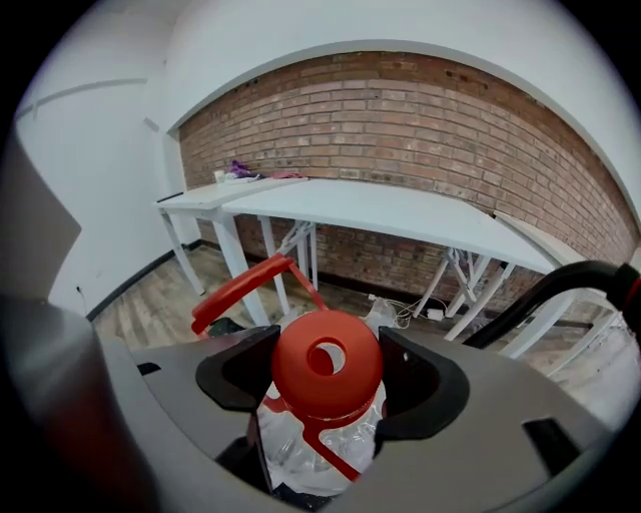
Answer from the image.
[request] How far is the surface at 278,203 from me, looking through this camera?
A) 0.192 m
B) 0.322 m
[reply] B)
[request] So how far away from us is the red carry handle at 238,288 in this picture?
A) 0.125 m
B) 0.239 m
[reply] A)
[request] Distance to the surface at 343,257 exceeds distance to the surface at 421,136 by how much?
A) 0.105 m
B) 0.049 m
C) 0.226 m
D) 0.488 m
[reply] D)
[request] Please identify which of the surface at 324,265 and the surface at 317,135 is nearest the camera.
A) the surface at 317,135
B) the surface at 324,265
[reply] A)
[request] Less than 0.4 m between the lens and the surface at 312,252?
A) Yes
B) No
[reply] B)
